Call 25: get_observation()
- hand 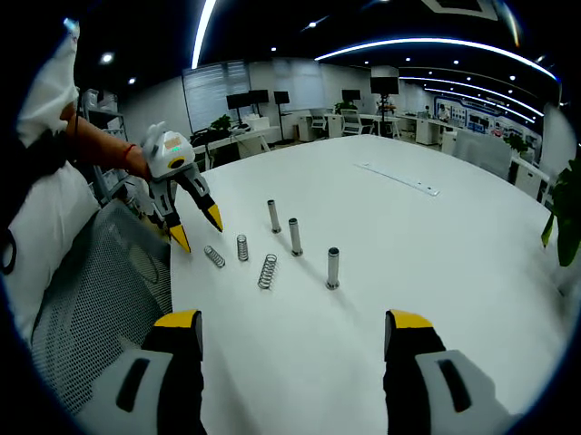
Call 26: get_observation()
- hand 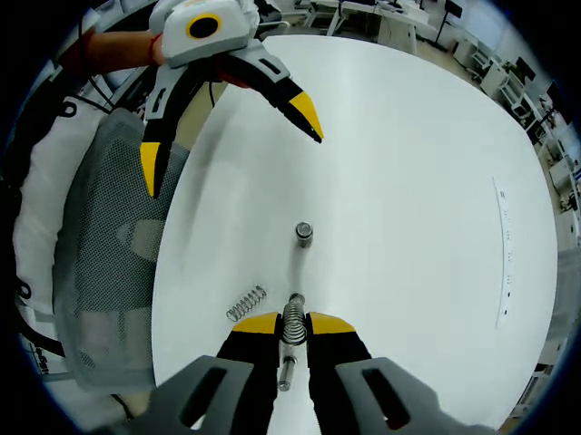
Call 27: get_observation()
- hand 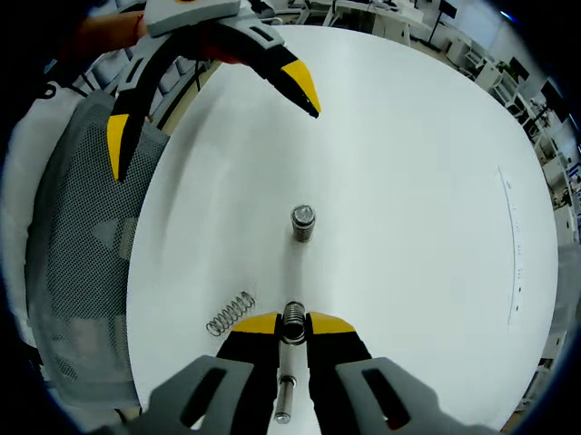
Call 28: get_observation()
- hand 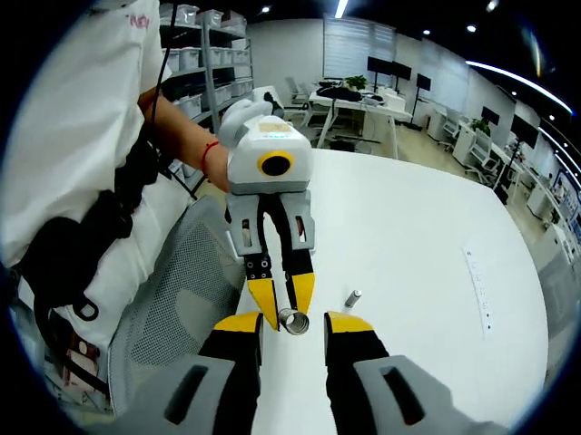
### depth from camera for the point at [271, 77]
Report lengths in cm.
Close to 343.9 cm.

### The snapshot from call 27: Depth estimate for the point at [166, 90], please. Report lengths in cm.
Roughly 111.8 cm.

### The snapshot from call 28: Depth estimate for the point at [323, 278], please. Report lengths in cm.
It's about 36.7 cm away.

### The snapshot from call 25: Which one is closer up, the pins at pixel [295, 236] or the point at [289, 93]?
The pins at pixel [295, 236].

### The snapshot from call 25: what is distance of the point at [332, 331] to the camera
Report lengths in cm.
Looks like 17.6 cm.

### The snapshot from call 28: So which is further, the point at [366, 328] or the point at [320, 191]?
Farther: the point at [320, 191]

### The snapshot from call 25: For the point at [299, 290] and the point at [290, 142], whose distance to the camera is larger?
The point at [290, 142] is deeper.

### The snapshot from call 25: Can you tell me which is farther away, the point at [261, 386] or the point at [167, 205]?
The point at [167, 205] sits farther back.

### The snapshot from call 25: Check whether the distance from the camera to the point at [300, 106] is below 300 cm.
no

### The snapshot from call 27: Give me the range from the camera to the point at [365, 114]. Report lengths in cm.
Approximately 21.4 cm.

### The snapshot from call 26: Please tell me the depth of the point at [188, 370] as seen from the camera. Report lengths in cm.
That's 4.5 cm.

